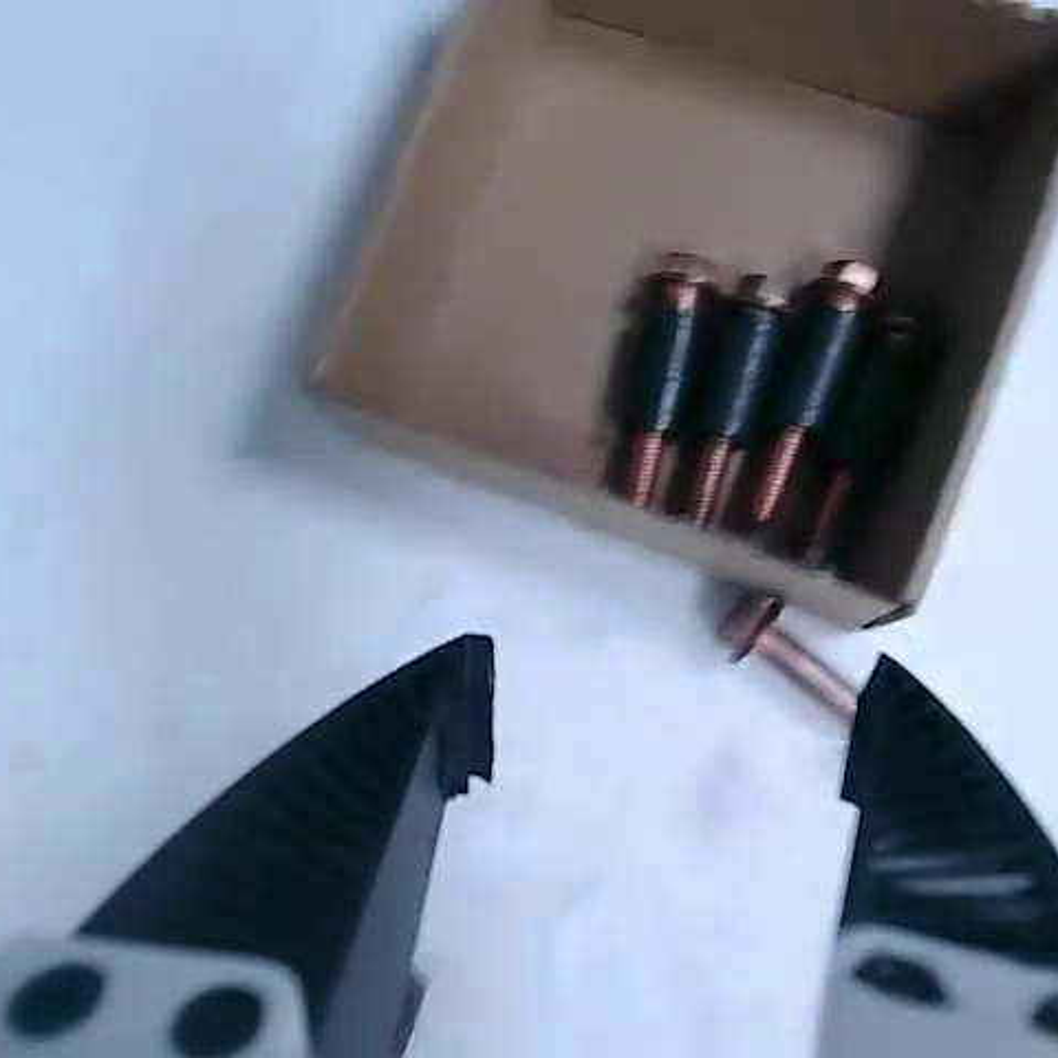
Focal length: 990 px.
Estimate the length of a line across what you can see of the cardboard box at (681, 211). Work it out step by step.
True size: about 15.3 cm
Endpoints: (423, 109), (1011, 342)
Size in the image = sqrt((1011 - 423)^2 + (342 - 109)^2) = 632 px
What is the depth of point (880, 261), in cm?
28.5
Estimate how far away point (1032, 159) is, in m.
0.252
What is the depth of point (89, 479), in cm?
29.2
